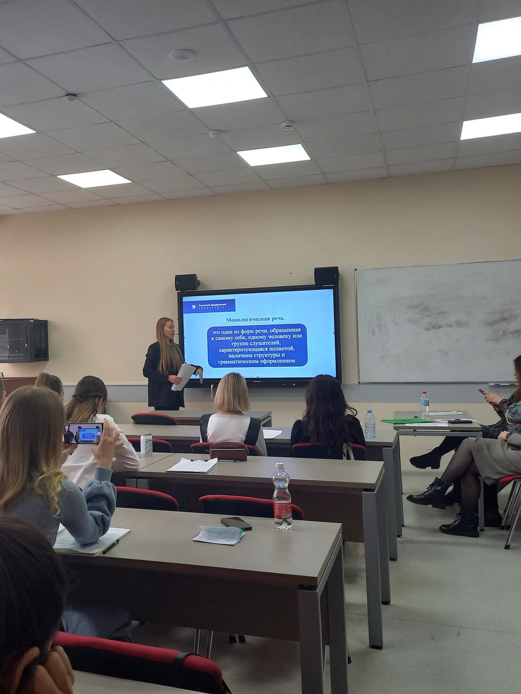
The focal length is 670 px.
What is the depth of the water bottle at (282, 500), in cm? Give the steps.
Opposite edges: (280, 462), (282, 529)
True size parallel to the image plane ≈ 24.5 cm
Size in the image = sqrt((282 - 280)^2 + (529 - 462)^2) = 67 px
Depth = focal length * true size / size in the image = 670 * 24.5 / 67 = 245.0 cm
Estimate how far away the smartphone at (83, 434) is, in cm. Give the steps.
Opposite edges: (63, 433), (102, 433)
True size parallel to the image plane ≈ 13.6 cm
Size in the image = 102 - 63 = 39 px
Depth = focal length * true size / size in the image = 670 * 13.6 / 39 = 233.6 cm
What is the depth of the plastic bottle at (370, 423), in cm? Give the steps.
Opposite edges: (370, 409), (370, 440)
True size parallel to the image plane ≈ 21.0 cm
Size in the image = 440 - 409 = 31 px
Depth = focal length * true size / size in the image = 670 * 21.0 / 31 = 453.9 cm
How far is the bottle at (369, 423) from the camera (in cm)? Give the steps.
Opposite edges: (370, 409), (370, 440)
True size parallel to the image plane ≈ 20.9 cm
Size in the image = 440 - 409 = 31 px
Depth = focal length * true size / size in the image = 670 * 20.9 / 31 = 451.7 cm
